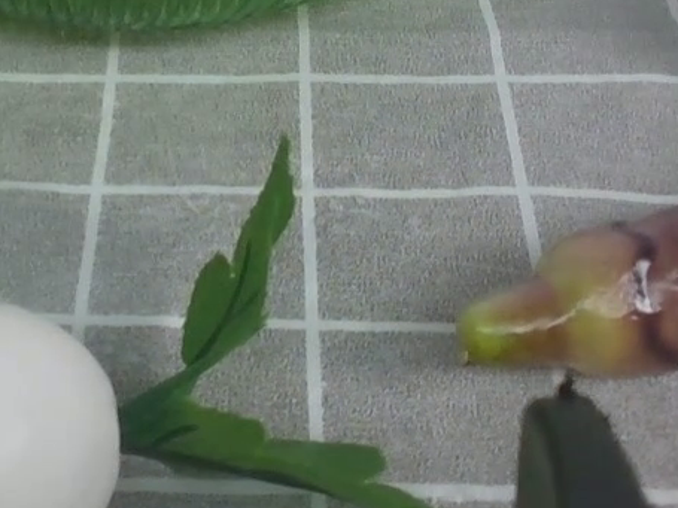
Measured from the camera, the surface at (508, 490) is 0.257 m away.
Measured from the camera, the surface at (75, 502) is 0.217 m away.
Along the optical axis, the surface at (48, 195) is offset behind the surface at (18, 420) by 0.096 m.
